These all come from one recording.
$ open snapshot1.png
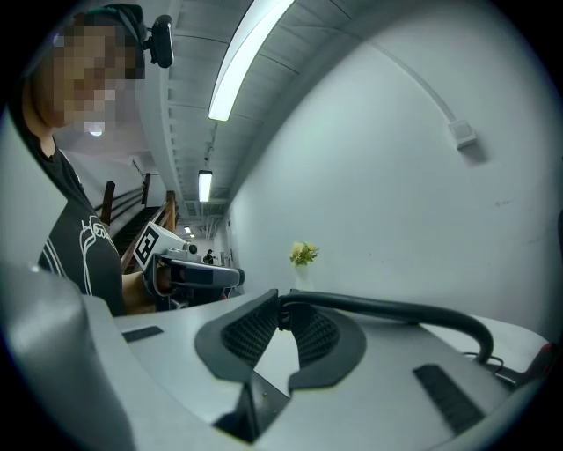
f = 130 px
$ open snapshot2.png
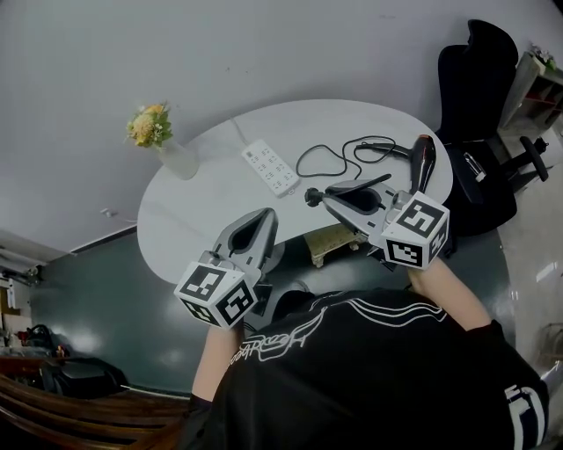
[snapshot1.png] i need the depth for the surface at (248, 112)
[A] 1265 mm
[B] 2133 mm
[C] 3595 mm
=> A
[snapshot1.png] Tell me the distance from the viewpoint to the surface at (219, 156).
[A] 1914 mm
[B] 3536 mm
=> A
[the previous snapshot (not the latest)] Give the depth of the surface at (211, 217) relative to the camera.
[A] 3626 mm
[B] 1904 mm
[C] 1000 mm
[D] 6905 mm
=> A
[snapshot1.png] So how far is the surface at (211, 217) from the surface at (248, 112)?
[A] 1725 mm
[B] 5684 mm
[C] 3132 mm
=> C
